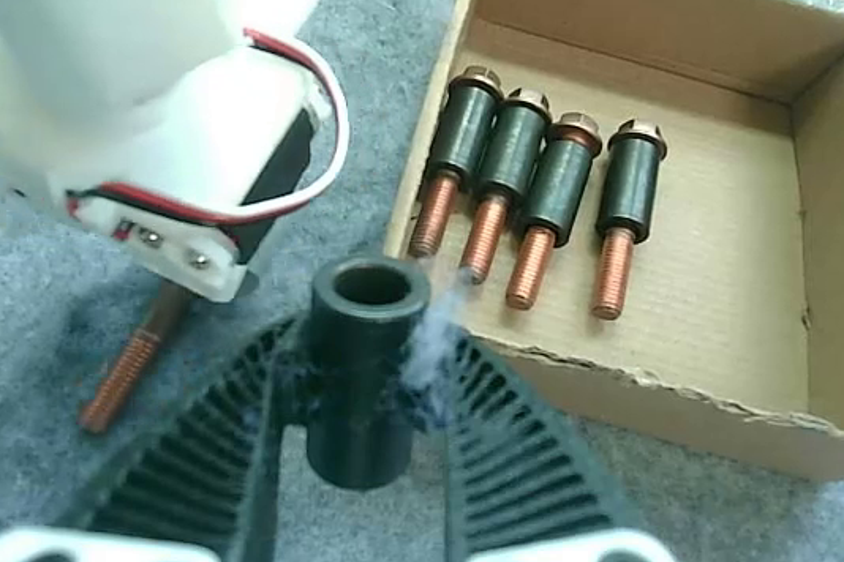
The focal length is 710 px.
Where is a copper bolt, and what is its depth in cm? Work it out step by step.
Position in the image: (618, 240)
Edges: (605, 320), (621, 228)
Span in the image = √((621 − 605)² + (320 − 228)²) = 93 px
Physical span ≈ 3.2 cm
Distance from the camera = focal length × physical span / span in the image = 710 × 3.2 / 93 = 24.4 cm
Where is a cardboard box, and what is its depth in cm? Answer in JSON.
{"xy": [745, 351], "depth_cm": 23.7}
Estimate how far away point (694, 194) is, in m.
0.266
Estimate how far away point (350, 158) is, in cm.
25.3
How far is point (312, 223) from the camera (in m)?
0.238
